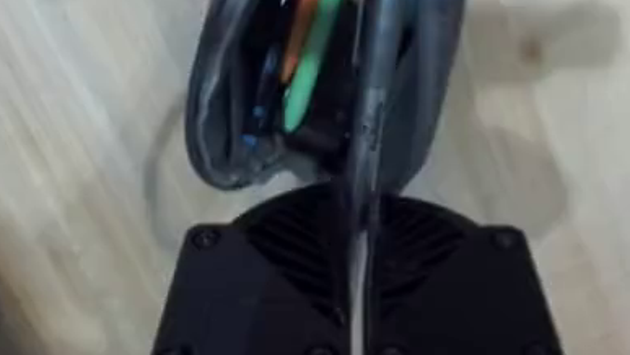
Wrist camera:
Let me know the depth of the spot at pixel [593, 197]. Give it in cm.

It's roughly 30.2 centimeters from the lens.

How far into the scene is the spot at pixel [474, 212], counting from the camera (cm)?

That's 31.1 centimeters.

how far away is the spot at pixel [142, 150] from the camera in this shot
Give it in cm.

The depth is 31.8 centimeters.

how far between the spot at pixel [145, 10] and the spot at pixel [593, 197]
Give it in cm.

I'd say 24.7 centimeters.

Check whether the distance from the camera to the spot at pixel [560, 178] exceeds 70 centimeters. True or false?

false

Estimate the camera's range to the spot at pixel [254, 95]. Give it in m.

It's 0.253 meters away.

